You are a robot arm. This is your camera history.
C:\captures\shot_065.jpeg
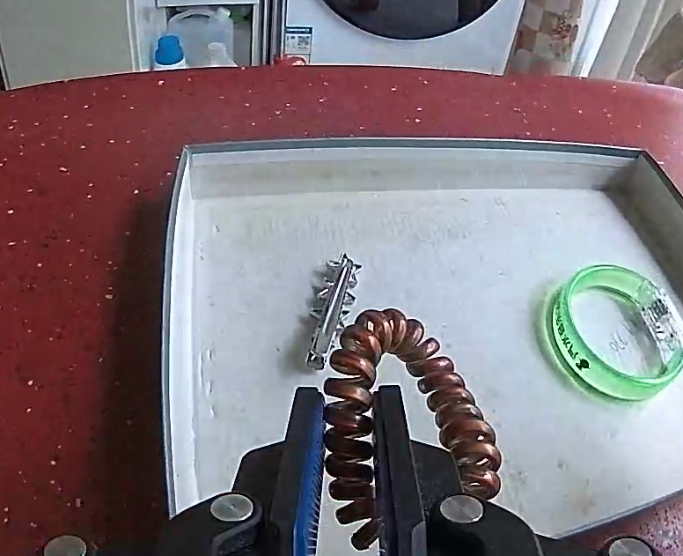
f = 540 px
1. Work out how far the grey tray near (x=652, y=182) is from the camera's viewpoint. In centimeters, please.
Approx. 31.1 cm.
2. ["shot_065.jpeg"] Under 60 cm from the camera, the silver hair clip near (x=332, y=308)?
Yes.
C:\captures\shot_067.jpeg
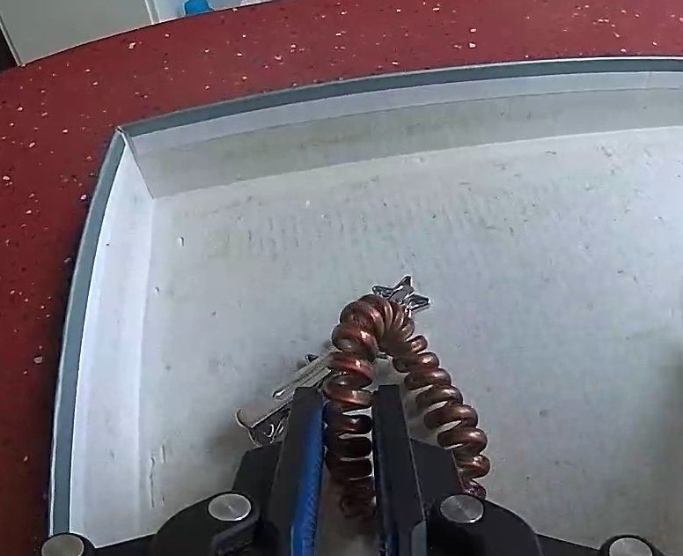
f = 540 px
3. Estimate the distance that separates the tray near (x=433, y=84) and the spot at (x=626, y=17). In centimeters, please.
Approx. 18.5 cm.
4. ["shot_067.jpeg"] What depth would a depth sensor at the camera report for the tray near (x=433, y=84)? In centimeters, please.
Approx. 17.7 cm.
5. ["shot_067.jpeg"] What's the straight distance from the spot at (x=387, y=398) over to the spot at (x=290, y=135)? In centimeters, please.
Approx. 10.9 cm.
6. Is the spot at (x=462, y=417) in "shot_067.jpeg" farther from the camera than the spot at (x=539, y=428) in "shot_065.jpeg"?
No.
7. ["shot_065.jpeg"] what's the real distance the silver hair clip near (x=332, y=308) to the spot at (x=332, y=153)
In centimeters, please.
Approx. 9.1 cm.
